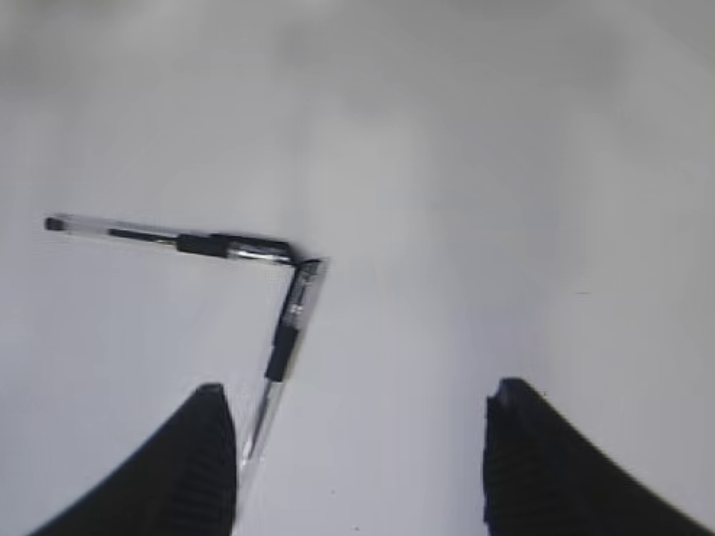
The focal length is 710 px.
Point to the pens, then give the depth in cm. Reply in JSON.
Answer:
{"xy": [171, 239], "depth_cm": 40.0}

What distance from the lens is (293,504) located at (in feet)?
1.252

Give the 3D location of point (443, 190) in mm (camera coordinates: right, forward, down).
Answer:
(44, 368, -40)

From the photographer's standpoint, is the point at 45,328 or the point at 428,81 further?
the point at 45,328

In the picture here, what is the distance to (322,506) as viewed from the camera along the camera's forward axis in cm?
37.8

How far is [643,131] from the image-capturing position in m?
0.345

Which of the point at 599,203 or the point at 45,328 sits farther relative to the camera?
the point at 45,328

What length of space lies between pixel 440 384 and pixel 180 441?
0.280 metres

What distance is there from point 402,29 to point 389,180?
0.081m

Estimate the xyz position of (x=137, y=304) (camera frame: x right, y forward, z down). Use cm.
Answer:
(-12.6, 40.8, 2.1)

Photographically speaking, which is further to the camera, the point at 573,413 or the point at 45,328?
the point at 45,328

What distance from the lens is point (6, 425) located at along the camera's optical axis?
0.426m

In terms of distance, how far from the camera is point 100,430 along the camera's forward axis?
411 millimetres

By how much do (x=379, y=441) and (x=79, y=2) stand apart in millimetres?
309

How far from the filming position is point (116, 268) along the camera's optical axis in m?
0.411

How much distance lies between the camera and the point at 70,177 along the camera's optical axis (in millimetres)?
420

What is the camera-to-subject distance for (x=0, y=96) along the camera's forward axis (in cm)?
43.4

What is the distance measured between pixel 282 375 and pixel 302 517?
75mm
